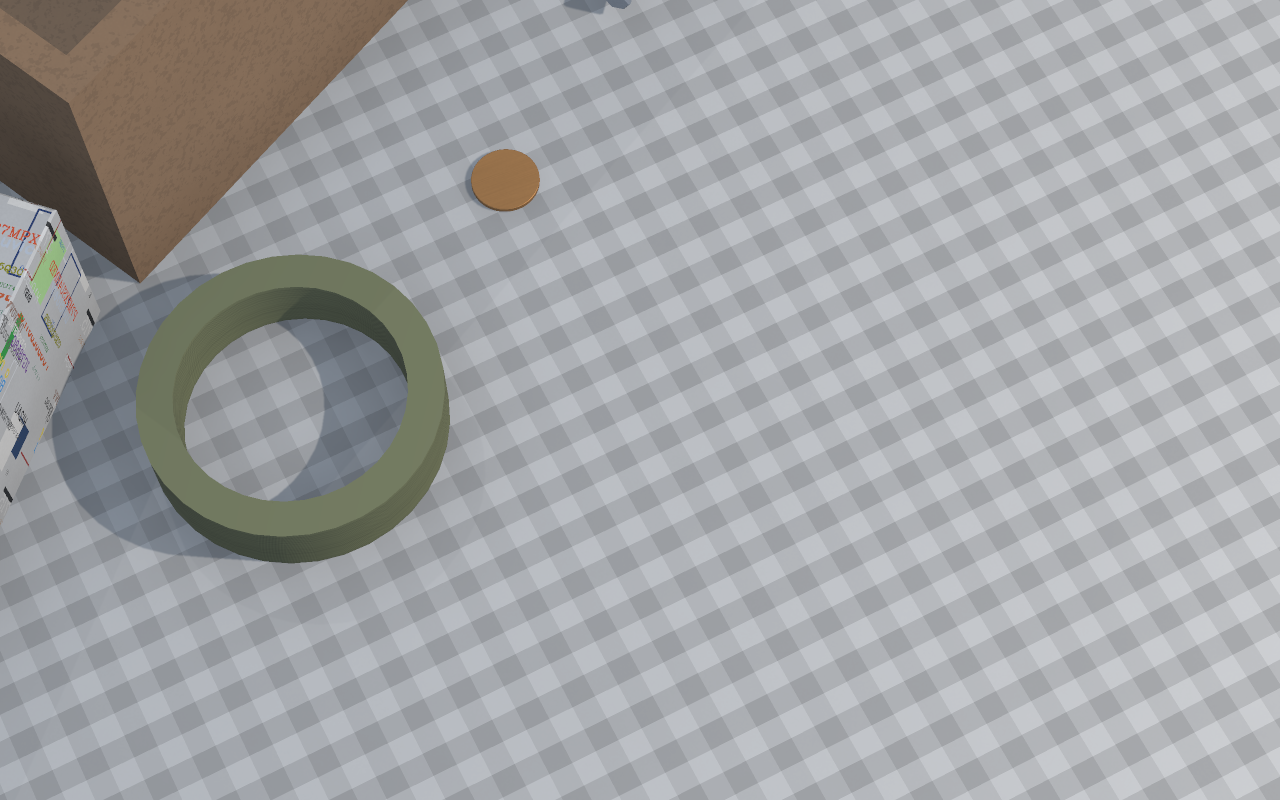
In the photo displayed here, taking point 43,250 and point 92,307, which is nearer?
point 43,250

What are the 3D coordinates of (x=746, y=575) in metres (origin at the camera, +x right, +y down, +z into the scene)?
(0.034, 0.057, 0.863)

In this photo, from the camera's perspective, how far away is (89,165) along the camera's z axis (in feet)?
2.743

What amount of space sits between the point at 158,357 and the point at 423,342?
0.086 metres

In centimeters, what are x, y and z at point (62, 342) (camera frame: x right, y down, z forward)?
(-18.9, -1.9, 87.7)

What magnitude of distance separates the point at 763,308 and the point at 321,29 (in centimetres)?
17.7

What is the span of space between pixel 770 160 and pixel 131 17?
0.232 m

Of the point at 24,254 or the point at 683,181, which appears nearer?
the point at 24,254

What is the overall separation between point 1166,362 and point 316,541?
0.287 m

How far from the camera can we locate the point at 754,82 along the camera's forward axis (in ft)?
3.079

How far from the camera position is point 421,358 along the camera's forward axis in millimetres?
869

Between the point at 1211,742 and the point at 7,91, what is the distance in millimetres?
427

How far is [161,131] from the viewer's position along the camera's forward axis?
2.812 feet

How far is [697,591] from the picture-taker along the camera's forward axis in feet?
2.826

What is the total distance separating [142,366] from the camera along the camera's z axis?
2.850ft

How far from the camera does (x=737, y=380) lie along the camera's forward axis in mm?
892

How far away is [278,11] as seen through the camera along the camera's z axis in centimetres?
87.6

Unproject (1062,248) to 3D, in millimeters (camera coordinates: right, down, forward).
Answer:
(144, -51, 911)

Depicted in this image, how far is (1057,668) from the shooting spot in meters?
0.850

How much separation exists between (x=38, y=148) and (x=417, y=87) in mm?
142
